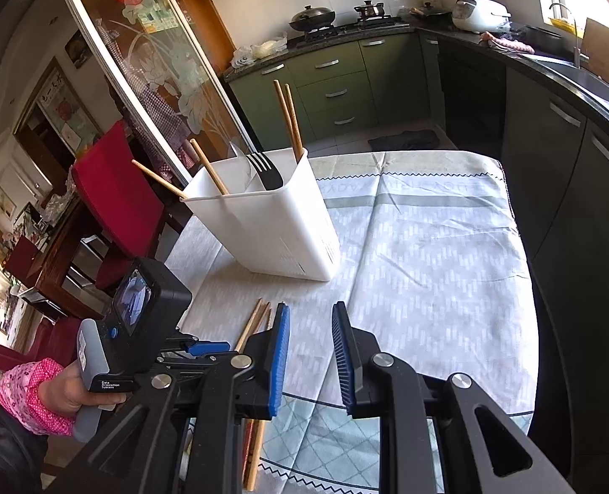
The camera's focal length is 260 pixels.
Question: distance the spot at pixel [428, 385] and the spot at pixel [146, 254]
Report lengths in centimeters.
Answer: 131.7 cm

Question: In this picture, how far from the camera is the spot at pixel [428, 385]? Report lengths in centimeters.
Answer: 7.1 cm

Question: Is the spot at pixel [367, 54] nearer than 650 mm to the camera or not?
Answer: No

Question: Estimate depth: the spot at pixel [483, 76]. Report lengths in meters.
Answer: 0.686 m

